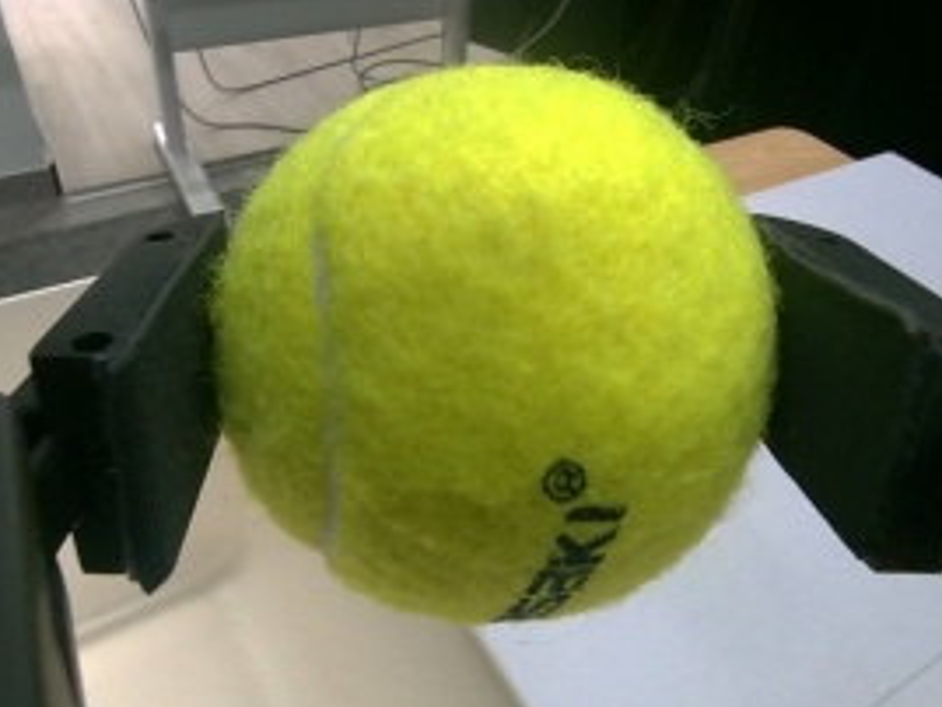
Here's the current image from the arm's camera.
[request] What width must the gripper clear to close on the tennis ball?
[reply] 2.7 inches
